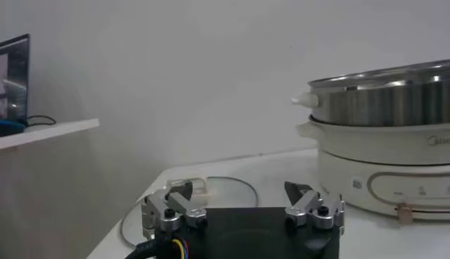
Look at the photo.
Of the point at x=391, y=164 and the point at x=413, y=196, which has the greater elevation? It's the point at x=391, y=164.
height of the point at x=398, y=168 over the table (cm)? It's 8.6 cm up.
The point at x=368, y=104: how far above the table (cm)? Its height is 17.8 cm.
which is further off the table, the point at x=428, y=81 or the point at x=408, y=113 It's the point at x=428, y=81.
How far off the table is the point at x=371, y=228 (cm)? Its height is 0.0 cm.
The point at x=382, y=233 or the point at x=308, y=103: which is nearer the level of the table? It's the point at x=382, y=233.
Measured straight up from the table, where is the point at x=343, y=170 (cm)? Its height is 7.1 cm.
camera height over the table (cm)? It's 23.0 cm up.
